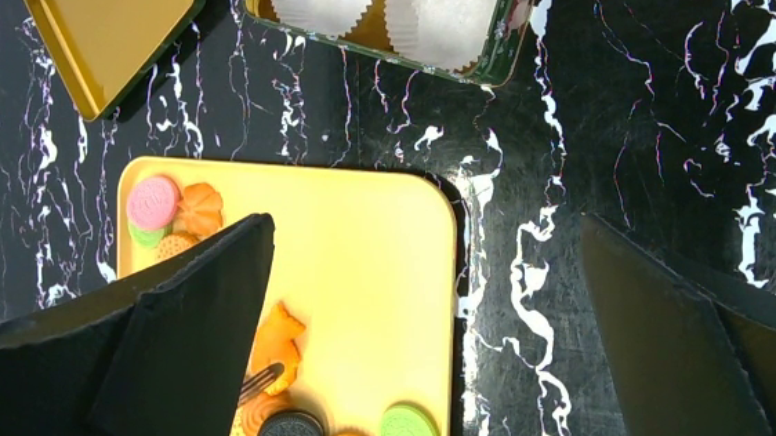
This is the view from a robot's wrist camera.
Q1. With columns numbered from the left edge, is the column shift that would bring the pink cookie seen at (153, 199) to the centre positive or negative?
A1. Positive

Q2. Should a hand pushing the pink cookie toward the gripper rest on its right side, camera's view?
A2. No

